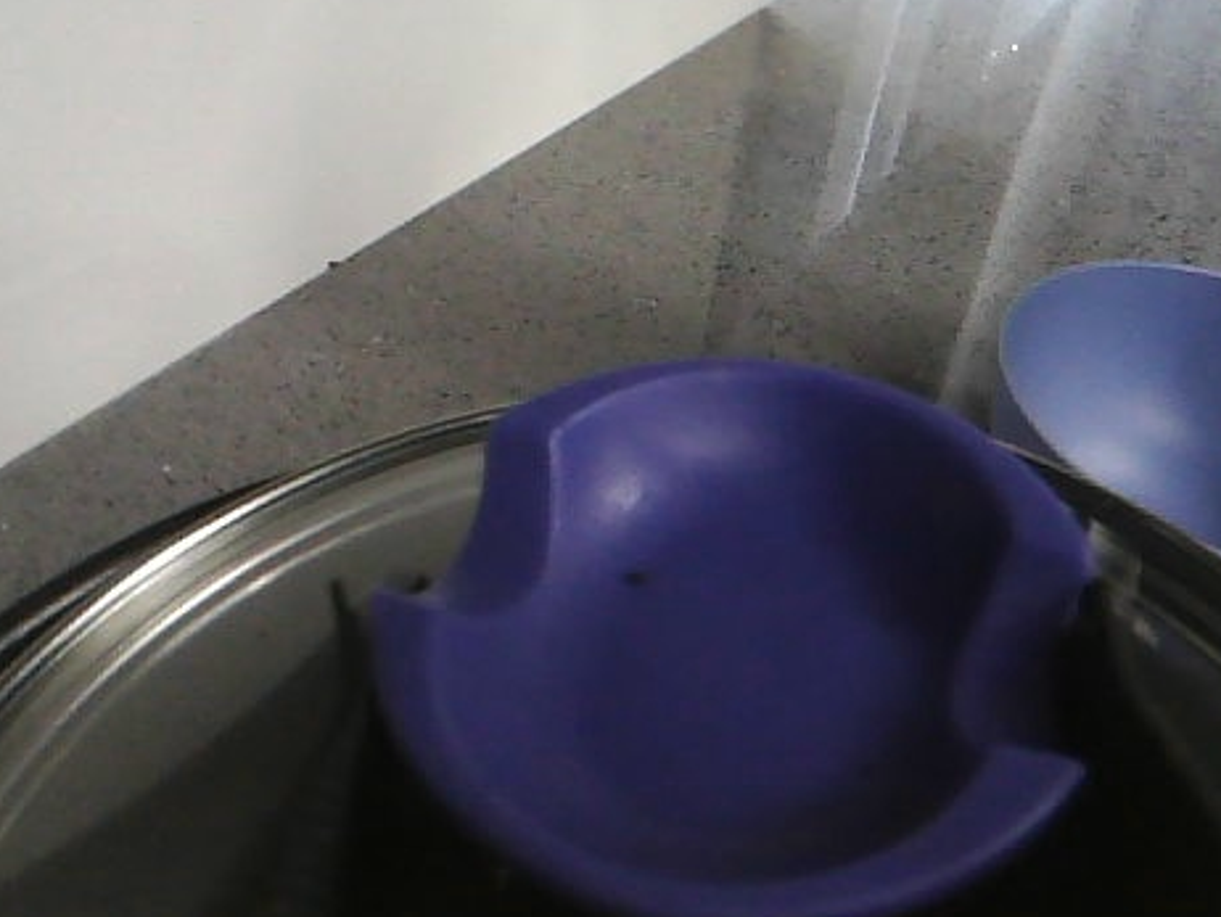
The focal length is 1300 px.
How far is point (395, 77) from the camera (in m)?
0.45
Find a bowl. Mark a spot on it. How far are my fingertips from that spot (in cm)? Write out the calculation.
Where the fingertips would meet: pixel (739, 679), depth ≈ 11.6 cm
Bowl: pixel (722, 667), depth ≈ 10.9 cm
Ahead = object depth - fingertip depth = 10.9 - 11.6 = -0.7 cm
Right of the fingertips ≈ -0.1 cm
Down from the fingertips ≈ -0.3 cm
Straight-line distance = √(ahead² + right² + down²) = √((-0.7)² + (-0.1)² + (-0.3)²) = 0.8 cm
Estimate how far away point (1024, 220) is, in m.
0.58
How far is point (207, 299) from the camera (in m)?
0.41
